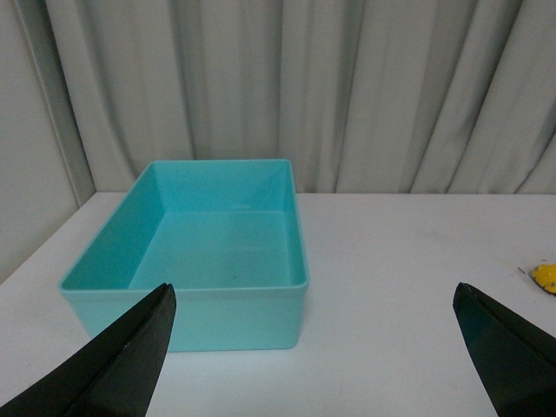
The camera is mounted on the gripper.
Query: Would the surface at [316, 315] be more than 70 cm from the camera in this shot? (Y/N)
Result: N
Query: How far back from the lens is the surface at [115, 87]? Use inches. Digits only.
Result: 22.6
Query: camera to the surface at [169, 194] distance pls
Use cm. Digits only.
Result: 61.1
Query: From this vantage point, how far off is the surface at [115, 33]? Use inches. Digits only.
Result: 21.0
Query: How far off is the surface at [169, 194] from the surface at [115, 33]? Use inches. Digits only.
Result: 10.4
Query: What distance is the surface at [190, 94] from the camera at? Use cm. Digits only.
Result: 58.4
